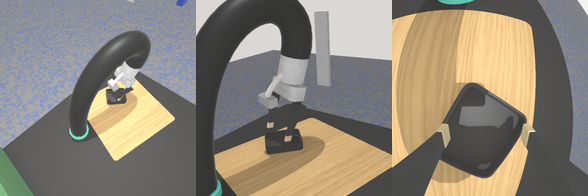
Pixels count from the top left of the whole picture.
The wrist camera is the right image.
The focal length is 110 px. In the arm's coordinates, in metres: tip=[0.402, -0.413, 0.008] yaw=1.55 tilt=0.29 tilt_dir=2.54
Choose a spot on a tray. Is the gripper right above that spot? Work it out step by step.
Tray: pixel (481, 131)
Spot straight below the gripper: (481, 125)
Offset right in the image ~ -0.001 m
Offset up in the image ~ -0.008 m
Image right, in the arm's axes = (cos(yaw), sin(yaw)) = (cos(1.55), sin(1.55)) = (0.021, 1.000)
Image up, in the arm's axes = (-sin(yaw), cos(yaw)) = (-1.000, 0.021)
Move = offset right * image right + offset up * image up = -0.001 * (0.021, 1.000) + (-0.008) * (-1.000, 0.021) = (0.008, -0.001) m
Goal = tip + move = (0.402, -0.413) + (0.008, -0.001) = (0.410, -0.414) m
Length of the move = sqrt(0.008**2 + (-0.001)**2) = 0.008 m
Lined up (within 0.02 m)? 0.008 < 0.02, so yes
